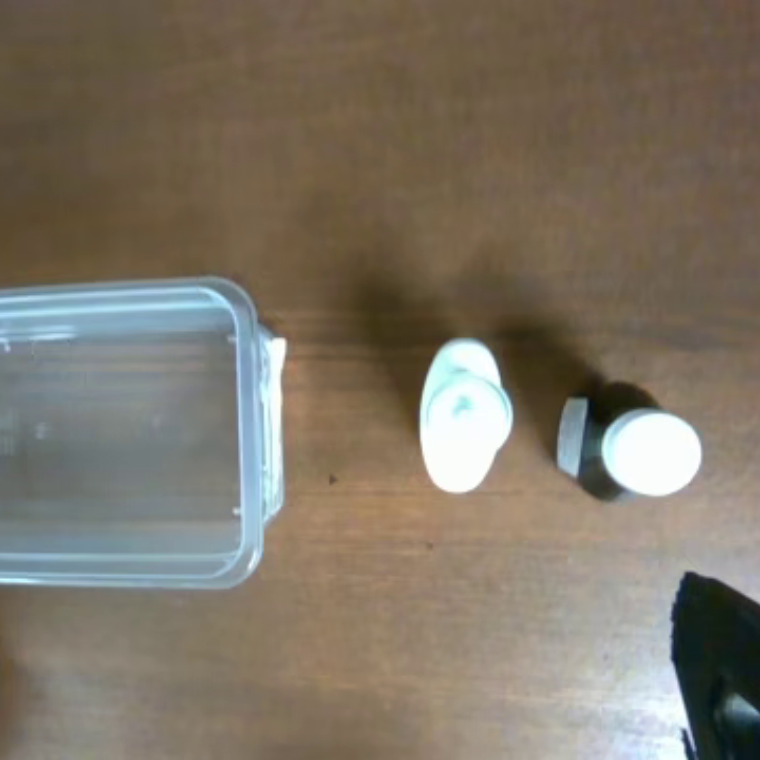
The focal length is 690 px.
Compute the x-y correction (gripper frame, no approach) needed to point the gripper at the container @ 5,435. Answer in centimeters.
left 17.9; down 13.7

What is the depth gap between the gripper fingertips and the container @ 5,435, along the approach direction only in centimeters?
29.6

